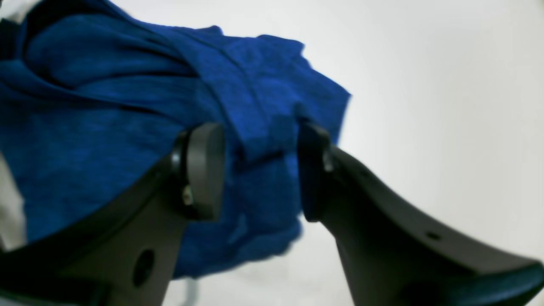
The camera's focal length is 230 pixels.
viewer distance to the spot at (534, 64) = 19 centimetres
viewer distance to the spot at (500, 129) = 20 centimetres
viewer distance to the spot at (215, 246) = 17 centimetres
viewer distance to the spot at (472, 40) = 19 centimetres
